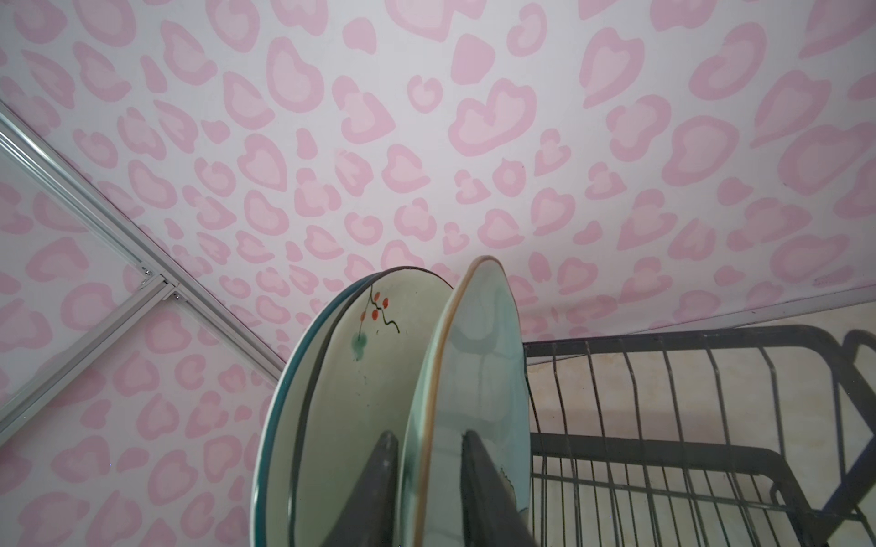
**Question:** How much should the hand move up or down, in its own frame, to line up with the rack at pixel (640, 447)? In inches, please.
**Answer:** 8.3 inches down

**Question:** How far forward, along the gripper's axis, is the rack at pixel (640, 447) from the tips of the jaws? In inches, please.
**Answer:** About 5.8 inches

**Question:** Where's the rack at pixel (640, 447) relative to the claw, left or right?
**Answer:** Right

